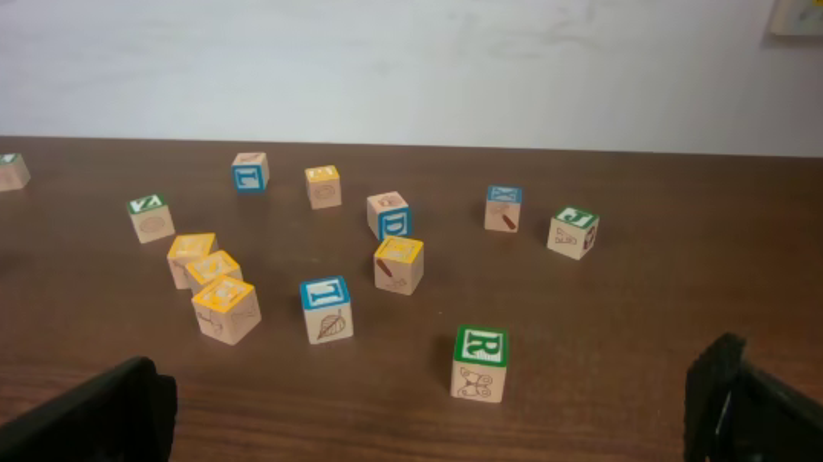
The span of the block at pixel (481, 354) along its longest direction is 4.2 centimeters.
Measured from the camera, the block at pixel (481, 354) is 28.4 centimeters away.
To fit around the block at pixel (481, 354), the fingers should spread 2.9 centimeters.
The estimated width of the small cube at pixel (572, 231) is 3.6 centimeters.
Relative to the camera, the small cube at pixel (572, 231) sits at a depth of 40.6 centimeters.
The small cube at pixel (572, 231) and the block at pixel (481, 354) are 16.7 centimeters apart.
